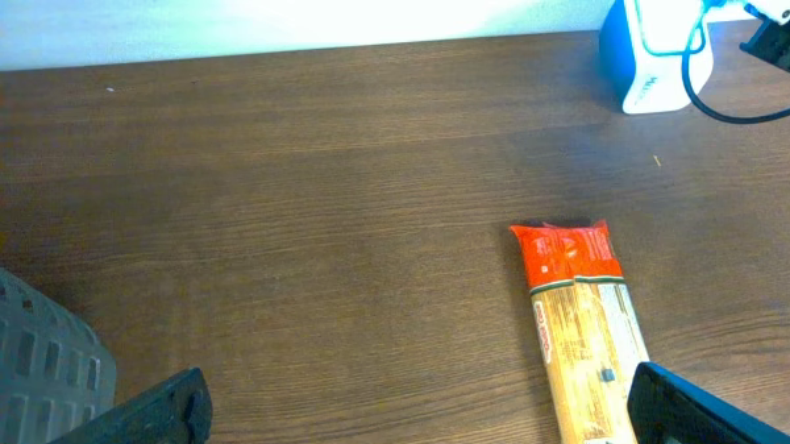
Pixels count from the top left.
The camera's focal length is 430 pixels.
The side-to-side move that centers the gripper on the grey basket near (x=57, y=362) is 0.223 m to the left.
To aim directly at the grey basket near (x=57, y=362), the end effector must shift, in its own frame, down.
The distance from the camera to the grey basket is 0.259 m.
